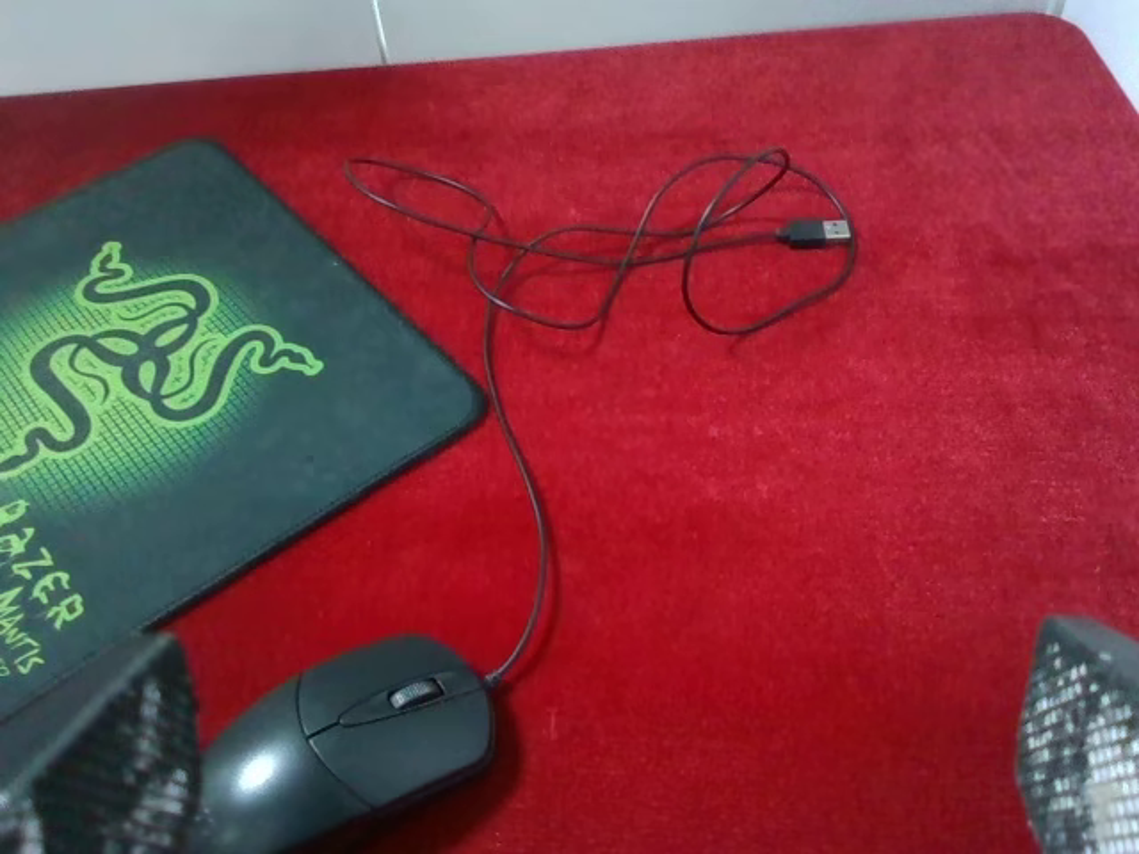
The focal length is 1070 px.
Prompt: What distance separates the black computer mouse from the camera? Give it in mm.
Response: 348

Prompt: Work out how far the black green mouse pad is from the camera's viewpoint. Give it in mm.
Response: 487

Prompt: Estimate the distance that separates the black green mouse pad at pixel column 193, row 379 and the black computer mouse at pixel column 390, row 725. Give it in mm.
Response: 215

